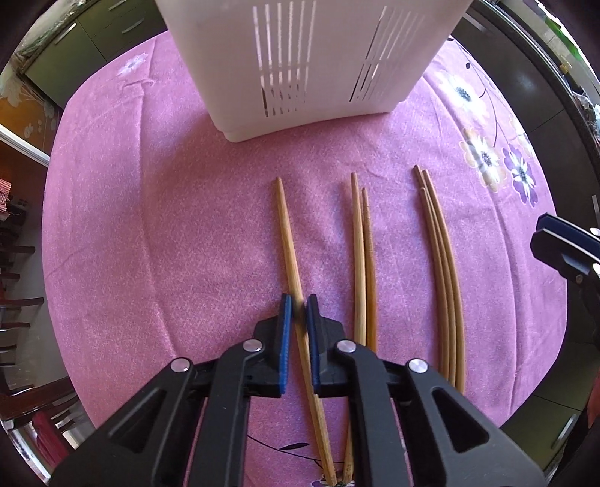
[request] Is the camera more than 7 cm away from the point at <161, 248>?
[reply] Yes.
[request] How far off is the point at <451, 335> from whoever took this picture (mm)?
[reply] 125 mm.
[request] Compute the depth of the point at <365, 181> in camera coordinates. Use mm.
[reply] 139 mm.
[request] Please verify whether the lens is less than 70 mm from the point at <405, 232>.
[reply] No.
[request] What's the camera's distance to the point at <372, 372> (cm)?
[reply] 6.4 cm.
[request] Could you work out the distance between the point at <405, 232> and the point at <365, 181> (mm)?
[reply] 42 mm.
